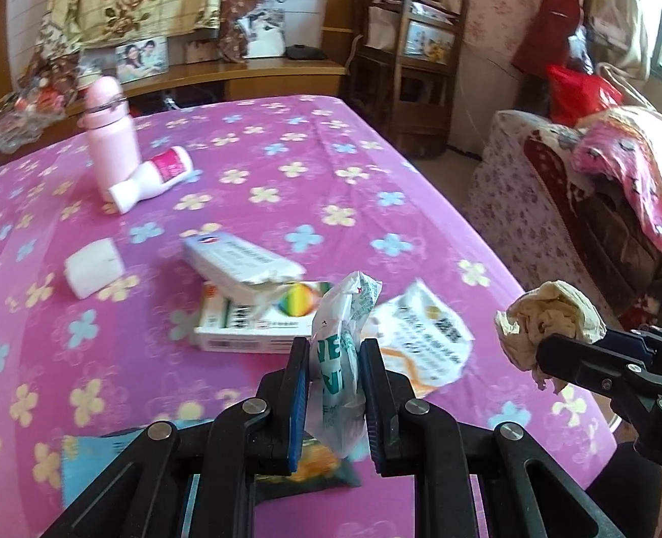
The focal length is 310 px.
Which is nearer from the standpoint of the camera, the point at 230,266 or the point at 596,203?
the point at 230,266

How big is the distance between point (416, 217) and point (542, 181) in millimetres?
574

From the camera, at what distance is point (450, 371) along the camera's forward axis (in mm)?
208

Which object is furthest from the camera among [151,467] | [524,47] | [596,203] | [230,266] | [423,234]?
[524,47]

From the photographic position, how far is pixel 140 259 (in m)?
0.282

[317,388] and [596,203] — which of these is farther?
[596,203]

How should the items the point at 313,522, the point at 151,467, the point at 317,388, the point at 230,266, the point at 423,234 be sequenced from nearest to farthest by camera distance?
the point at 151,467 → the point at 317,388 → the point at 313,522 → the point at 230,266 → the point at 423,234

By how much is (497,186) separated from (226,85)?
116.3cm

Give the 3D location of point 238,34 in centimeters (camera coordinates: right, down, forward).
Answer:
(-42.7, -107.9, 109.4)

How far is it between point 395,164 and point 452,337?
0.321m

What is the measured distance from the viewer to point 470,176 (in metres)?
1.439

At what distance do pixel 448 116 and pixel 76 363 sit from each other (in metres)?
1.661

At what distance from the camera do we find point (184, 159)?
0.353 m

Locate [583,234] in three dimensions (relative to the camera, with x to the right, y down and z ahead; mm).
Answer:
(603, -85, 564)

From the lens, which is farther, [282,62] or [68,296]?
[282,62]

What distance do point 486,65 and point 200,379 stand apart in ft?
5.887

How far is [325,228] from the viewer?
340 millimetres

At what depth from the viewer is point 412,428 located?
0.071 m

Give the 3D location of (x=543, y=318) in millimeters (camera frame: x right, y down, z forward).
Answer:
(96, 22, 116)

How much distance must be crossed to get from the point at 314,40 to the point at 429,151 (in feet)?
2.871

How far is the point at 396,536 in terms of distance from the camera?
143 millimetres

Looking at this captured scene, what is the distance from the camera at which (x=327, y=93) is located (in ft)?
4.371

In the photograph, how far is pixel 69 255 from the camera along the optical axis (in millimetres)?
272
